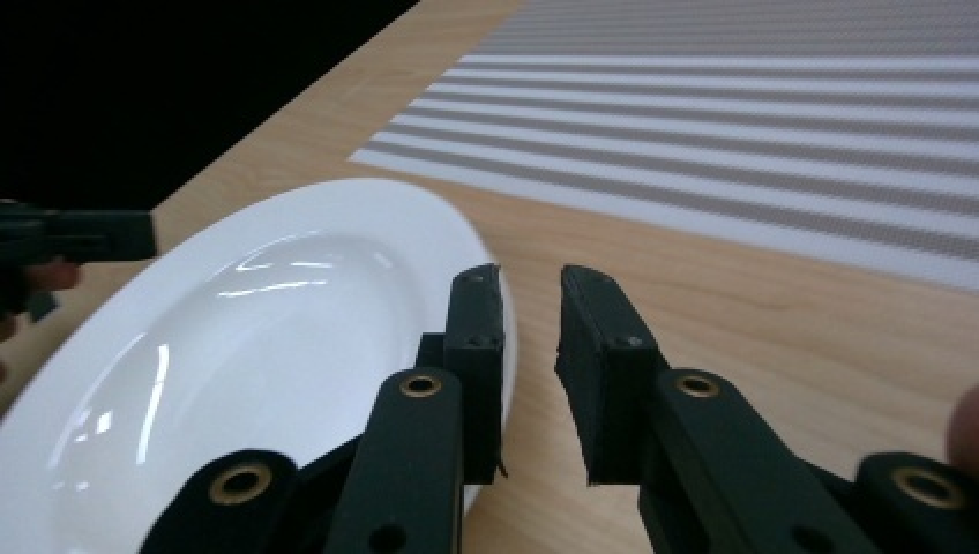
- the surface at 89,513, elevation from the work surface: 3.1cm.
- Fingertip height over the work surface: 8.9cm.
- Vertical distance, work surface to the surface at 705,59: 0.0cm.
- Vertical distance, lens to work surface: 17.5cm.
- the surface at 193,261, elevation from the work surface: 4.9cm.
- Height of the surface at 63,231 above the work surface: 8.3cm.
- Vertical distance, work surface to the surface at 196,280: 4.5cm.
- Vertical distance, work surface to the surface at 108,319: 4.9cm.
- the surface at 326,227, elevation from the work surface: 4.6cm.
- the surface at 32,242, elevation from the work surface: 8.7cm.
